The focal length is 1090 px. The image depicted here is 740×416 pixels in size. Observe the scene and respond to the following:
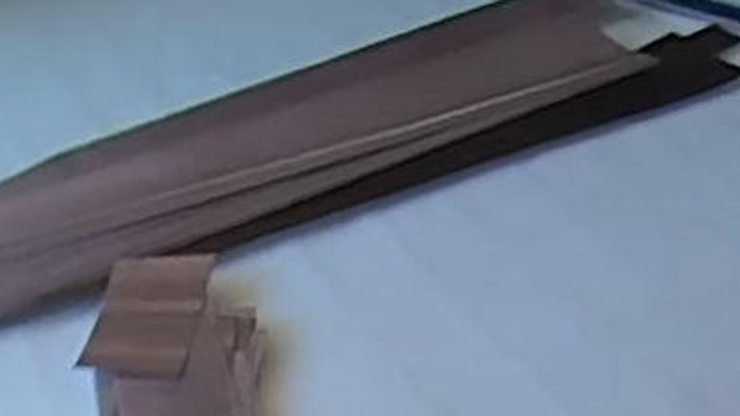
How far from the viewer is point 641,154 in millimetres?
969

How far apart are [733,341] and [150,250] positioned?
1.428ft

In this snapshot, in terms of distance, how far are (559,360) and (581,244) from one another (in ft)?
0.45

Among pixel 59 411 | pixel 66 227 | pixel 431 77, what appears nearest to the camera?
pixel 59 411

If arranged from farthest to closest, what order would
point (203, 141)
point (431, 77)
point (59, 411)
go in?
point (431, 77)
point (203, 141)
point (59, 411)

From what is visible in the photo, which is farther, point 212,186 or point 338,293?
point 212,186

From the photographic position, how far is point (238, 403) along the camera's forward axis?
69.2 centimetres

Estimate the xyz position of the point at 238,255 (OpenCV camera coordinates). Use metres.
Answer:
(-0.100, 0.036, 0.827)

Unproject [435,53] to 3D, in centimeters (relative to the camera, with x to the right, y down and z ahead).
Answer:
(6.8, -16.2, 113.7)

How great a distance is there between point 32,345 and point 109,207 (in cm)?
17.7

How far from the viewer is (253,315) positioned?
764 mm

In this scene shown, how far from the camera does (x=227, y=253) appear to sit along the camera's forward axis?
82.8cm

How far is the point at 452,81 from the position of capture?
1.14 meters

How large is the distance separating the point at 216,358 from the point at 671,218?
0.39 m

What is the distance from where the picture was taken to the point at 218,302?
0.78 meters

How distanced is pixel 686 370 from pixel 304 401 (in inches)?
10.16

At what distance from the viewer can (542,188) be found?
0.92m

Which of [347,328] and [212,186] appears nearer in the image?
[347,328]

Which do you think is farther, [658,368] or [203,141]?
[203,141]

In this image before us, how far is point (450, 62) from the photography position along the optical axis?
44.76 inches

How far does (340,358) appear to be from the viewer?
74.3 centimetres

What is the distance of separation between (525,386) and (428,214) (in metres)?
0.20

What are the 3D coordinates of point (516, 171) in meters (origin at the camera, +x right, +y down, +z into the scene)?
(0.125, -0.031, 0.937)
